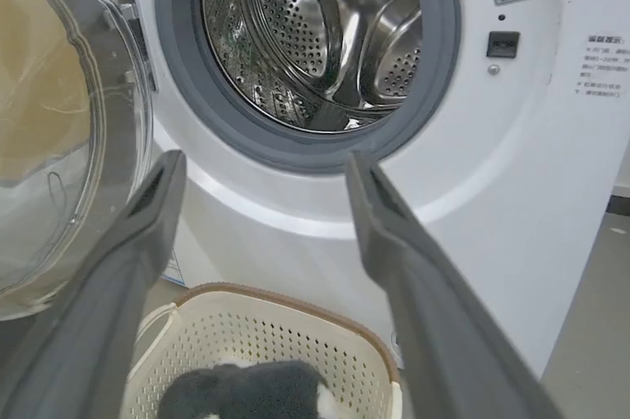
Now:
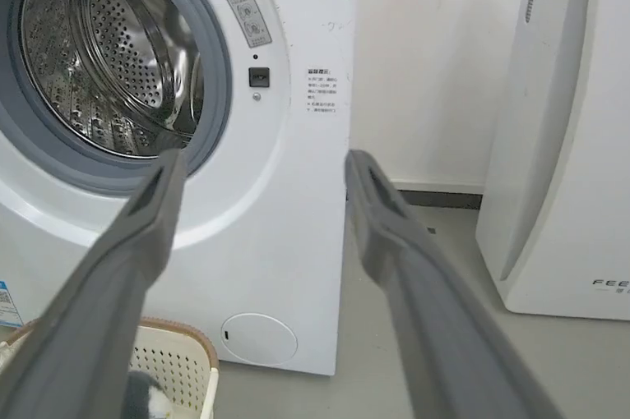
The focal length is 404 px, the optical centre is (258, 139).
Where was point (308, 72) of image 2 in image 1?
[587, 40]
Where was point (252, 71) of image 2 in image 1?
[493, 35]
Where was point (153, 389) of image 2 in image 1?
[321, 386]
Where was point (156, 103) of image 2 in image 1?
[318, 72]
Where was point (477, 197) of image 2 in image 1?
out of view
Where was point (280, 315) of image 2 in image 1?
hidden
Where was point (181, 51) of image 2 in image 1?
[353, 14]
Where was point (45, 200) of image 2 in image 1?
[217, 169]
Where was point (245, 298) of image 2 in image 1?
hidden
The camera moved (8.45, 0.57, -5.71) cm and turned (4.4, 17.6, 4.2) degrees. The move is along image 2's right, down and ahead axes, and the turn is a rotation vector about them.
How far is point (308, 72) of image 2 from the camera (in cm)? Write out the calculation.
Same point in image 1: (587, 40)
Lens distortion: too large to triangulate
Depth by eye ≈ 40.1 cm
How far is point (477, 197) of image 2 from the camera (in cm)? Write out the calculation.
Same point in image 1: out of view, so can't triangulate
Depth by eye ≈ 96.0 cm
